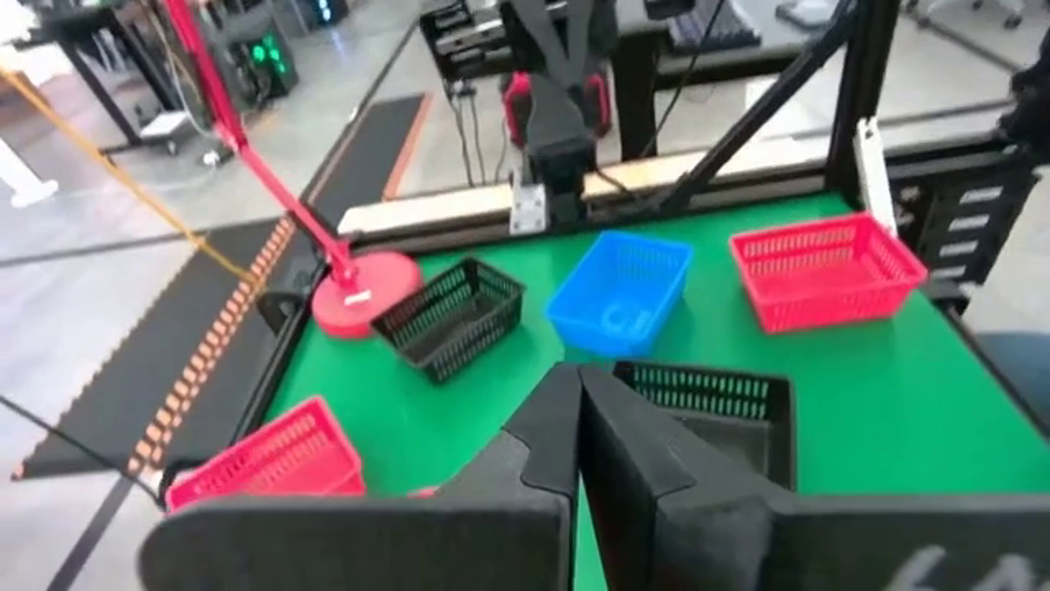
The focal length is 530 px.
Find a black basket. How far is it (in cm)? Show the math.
Position in the image: (447, 322)
Edge pixels: (403, 355), (507, 276)
Apparent span = √((507 - 403)² + (355 - 276)²) = 131 px
True span ≈ 15.7 cm
Distance from the camera = focal length · true span / apparent span = 530 · 15.7 / 131 = 63.5 cm
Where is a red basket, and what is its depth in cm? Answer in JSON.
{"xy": [829, 271], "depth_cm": 59.4}
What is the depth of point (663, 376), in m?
0.487
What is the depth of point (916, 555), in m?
0.036
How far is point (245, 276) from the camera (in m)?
2.363
